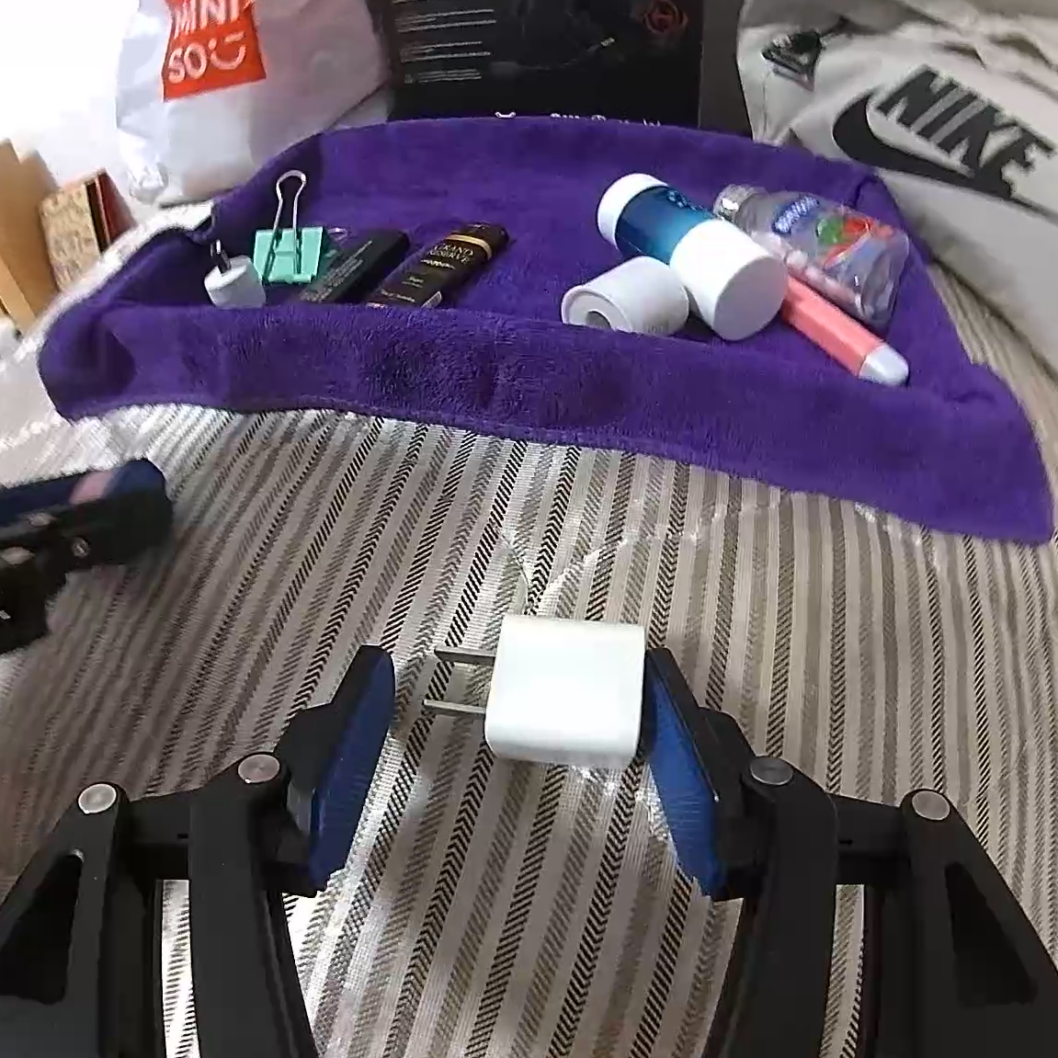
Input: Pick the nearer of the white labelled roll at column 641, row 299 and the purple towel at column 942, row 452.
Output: The purple towel, it seems.
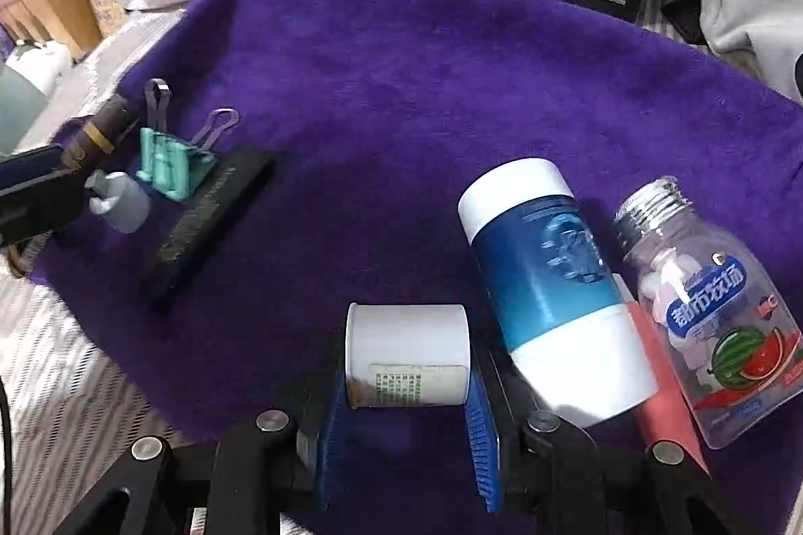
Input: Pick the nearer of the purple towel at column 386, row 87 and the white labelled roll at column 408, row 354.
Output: The white labelled roll, it seems.
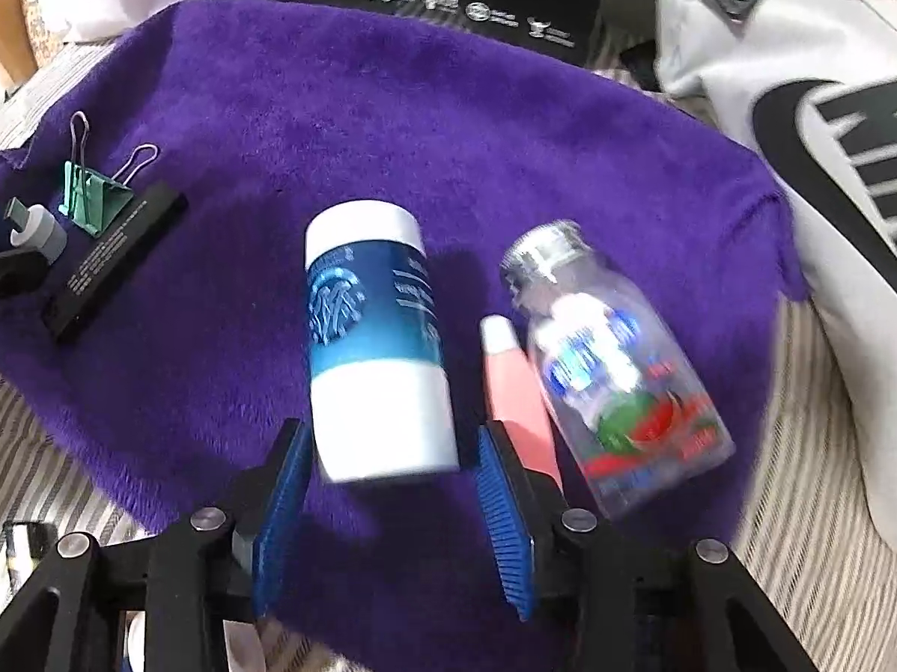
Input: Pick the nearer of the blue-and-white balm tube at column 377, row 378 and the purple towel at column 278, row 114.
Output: The blue-and-white balm tube, it seems.
